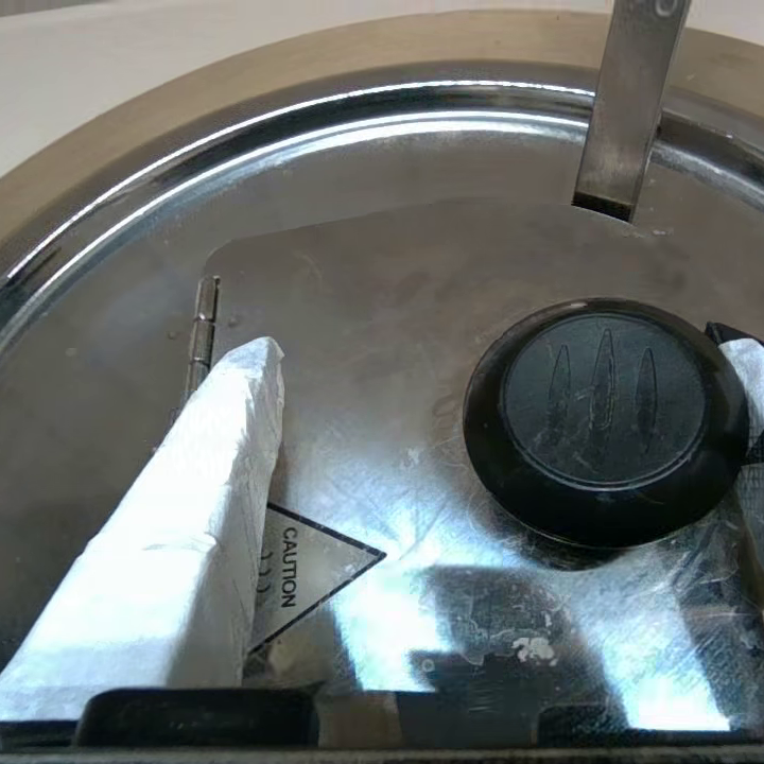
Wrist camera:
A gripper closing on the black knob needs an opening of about 40 mm.
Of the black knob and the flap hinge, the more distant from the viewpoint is the flap hinge.
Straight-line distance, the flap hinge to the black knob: 92 mm.
